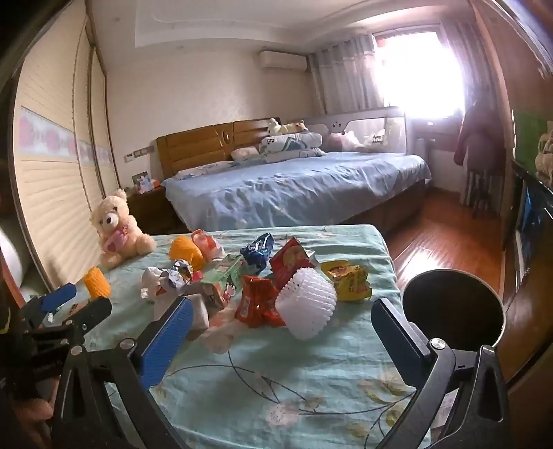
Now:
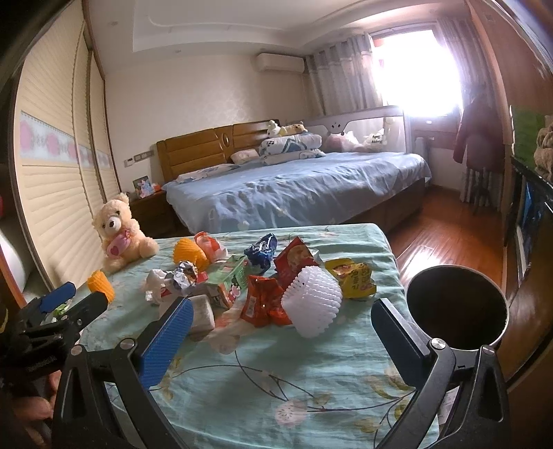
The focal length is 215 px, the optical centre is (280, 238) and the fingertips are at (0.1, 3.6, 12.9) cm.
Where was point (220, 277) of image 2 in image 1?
[215, 276]
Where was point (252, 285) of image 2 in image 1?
[247, 285]
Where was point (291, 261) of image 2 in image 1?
[287, 261]
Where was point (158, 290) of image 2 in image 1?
[154, 288]
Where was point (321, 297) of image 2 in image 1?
[315, 300]
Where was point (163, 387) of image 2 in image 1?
[157, 385]
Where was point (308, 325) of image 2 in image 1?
[302, 327]
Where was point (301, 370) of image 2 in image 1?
[294, 372]
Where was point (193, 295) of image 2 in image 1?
[188, 294]
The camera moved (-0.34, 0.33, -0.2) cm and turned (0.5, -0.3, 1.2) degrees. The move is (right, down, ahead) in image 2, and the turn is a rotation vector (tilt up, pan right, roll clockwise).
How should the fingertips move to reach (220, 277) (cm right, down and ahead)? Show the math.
In image 1: (215, 276)
Lens distortion: small
With the camera's turn undone = (215, 276) rotated by (-0.5, 0.3, -1.2) degrees = (217, 279)
Shift in x = 217 - 220 = -3 px, too small to triangulate
Depth ≈ 29.9 cm
Right of the camera ≈ -8.7 cm
Down from the camera ≈ 5.6 cm
From the fingertips = (right, down, depth) - fingertips = (-8.7, 5.6, 29.9) - (0.1, 3.6, 12.9) = (-8.8, 2.0, 17.0) cm
Would the fingertips close on that exact spot? no
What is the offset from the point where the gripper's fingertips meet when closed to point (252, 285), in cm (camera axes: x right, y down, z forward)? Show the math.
In image 1: (247, 285)
Lens distortion: small
With the camera's turn undone = (247, 285) rotated by (-0.5, 0.3, -1.2) degrees = (249, 288)
Shift in x = 249 - 252 = -3 px, too small to triangulate
Depth ≈ 26.6 cm
Right of the camera ≈ -3.5 cm
Down from the camera ≈ 6.0 cm
From the fingertips = (right, down, depth) - fingertips = (-3.5, 6.0, 26.6) - (0.1, 3.6, 12.9) = (-3.6, 2.4, 13.7) cm
Would the fingertips close on that exact spot? no
